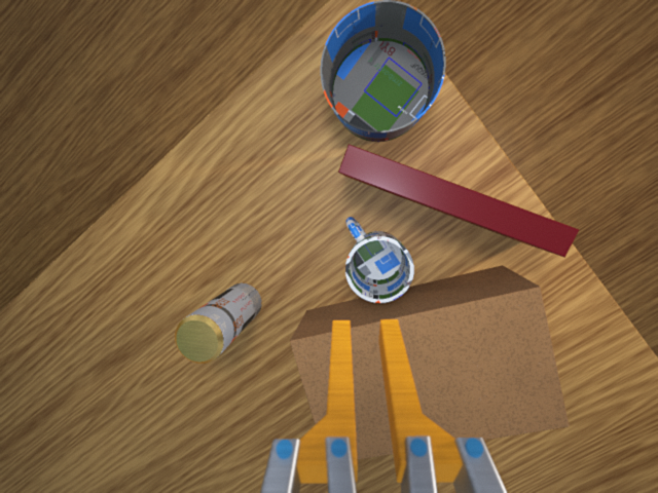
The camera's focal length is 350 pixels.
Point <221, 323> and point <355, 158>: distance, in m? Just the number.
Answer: 0.216
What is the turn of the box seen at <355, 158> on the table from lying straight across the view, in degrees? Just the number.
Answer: 20
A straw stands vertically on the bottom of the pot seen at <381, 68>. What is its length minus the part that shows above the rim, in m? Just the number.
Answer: 0.079
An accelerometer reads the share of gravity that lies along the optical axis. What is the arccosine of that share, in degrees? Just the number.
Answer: 11
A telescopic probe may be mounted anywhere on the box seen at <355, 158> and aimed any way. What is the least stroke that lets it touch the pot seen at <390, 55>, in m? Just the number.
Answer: 0.018
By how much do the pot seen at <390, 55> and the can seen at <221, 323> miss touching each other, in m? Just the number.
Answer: 0.237
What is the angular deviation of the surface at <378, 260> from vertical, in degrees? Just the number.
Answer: 90
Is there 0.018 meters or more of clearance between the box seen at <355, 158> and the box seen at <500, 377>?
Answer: yes
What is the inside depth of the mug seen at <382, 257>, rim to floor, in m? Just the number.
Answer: 0.075
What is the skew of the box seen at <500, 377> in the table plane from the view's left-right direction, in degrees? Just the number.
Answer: 16
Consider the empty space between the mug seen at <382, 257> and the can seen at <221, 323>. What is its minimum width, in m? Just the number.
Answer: 0.133
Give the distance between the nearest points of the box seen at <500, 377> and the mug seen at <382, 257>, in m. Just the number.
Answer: 0.013
